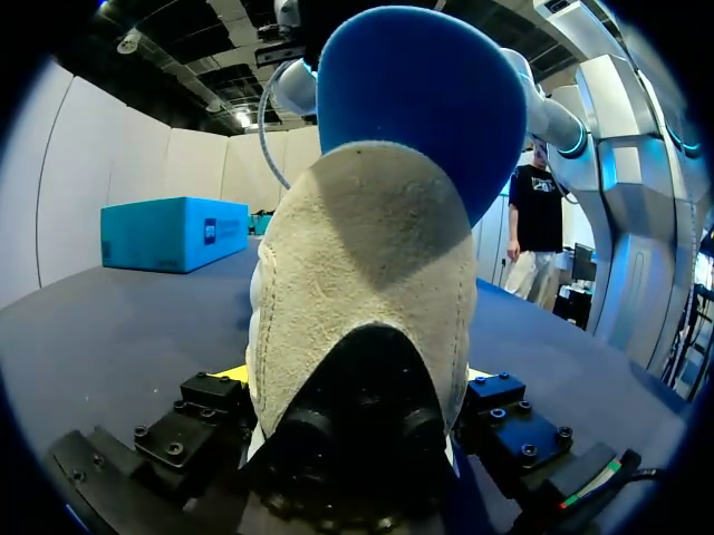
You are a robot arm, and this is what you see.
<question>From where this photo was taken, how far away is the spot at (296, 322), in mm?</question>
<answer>~62 mm</answer>
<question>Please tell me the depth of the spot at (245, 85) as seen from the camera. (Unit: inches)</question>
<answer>~122.9 in</answer>
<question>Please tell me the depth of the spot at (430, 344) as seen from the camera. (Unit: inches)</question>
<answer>~2.4 in</answer>
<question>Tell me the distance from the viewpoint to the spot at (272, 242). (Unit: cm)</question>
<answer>~6.6 cm</answer>
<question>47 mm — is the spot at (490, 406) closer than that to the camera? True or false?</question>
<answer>false</answer>
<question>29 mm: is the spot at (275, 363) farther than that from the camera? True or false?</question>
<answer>true</answer>
